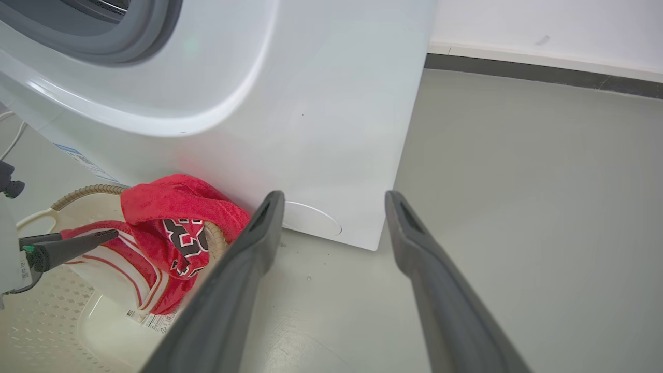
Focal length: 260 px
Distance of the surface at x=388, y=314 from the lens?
About 15.2 inches.
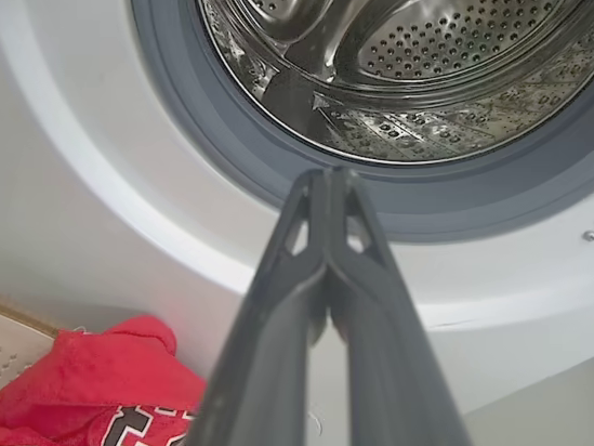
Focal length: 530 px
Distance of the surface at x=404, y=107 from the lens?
About 28.7 inches.
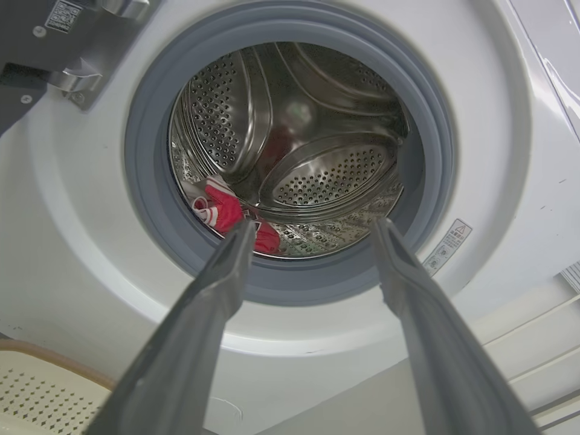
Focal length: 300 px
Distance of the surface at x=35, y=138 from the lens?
About 11.8 inches.
